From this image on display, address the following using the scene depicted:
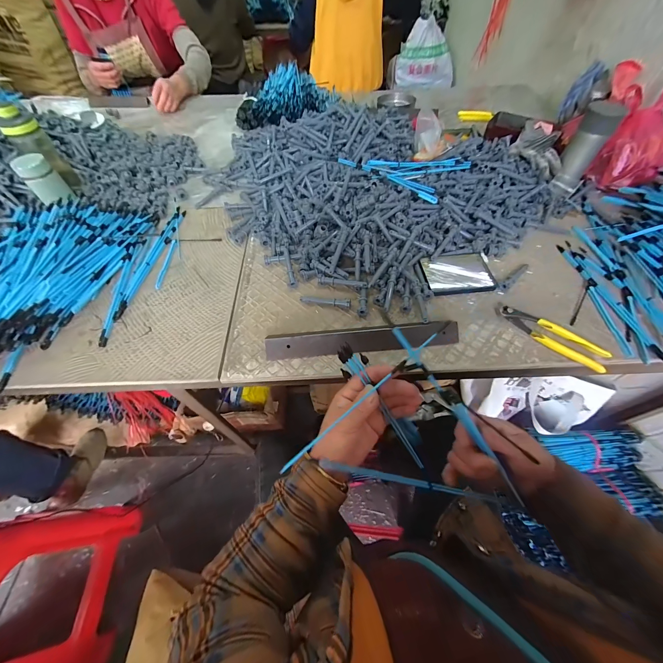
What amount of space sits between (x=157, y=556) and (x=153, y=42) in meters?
1.879

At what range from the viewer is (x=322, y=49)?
149.2 centimetres

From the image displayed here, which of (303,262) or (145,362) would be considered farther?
(303,262)

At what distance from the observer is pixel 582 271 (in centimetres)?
55.2

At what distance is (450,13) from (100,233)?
2.321 meters

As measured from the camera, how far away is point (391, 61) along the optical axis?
5.594ft

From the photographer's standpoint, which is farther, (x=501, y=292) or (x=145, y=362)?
(x=501, y=292)

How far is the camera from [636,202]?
1.933ft

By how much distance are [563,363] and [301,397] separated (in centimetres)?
85.5

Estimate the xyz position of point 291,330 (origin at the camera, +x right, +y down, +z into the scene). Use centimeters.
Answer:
(-7.0, -0.2, 49.3)

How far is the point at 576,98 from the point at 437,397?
95.0 cm

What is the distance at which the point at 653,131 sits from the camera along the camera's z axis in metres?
0.619

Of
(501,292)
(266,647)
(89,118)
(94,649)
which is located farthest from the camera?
(89,118)

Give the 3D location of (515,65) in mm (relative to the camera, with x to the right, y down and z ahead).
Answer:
(760, -1098, 1164)

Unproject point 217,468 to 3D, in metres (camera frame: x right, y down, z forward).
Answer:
(-0.426, 0.512, 1.052)

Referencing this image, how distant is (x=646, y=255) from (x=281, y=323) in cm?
69.5

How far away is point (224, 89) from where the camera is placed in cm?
164.6

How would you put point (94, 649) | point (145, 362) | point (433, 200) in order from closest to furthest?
point (145, 362) → point (433, 200) → point (94, 649)

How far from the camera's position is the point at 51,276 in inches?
18.95

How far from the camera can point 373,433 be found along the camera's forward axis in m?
0.343

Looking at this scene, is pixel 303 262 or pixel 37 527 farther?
pixel 37 527

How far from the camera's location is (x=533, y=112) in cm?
100.6

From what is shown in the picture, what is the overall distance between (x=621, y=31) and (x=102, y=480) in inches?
84.07
